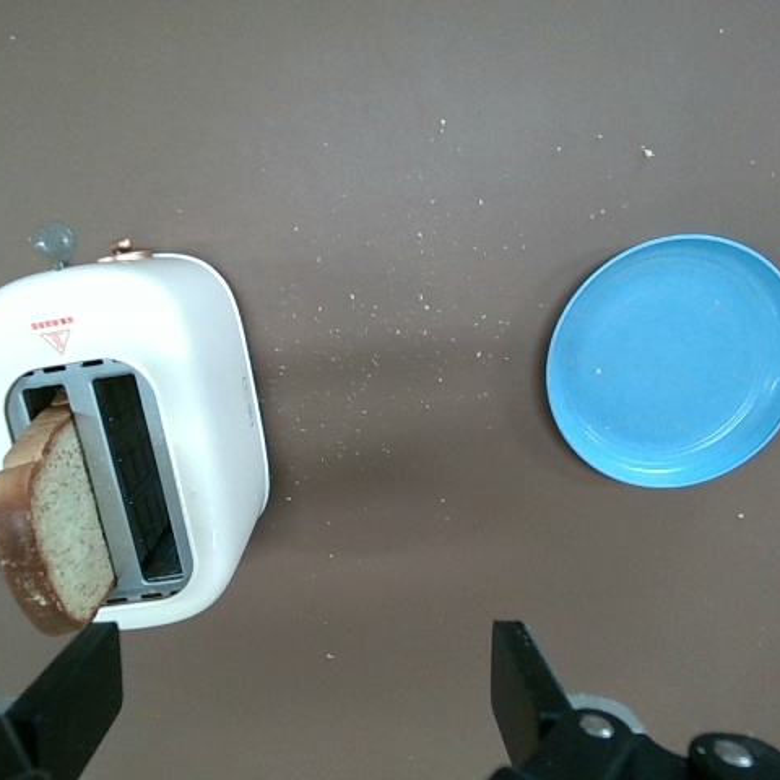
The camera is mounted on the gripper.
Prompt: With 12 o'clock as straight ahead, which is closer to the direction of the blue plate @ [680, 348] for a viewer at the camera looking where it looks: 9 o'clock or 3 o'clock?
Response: 3 o'clock

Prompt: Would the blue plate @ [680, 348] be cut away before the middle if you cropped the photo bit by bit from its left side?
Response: no

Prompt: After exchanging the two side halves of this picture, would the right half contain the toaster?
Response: yes

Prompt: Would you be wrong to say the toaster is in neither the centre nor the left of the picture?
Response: yes

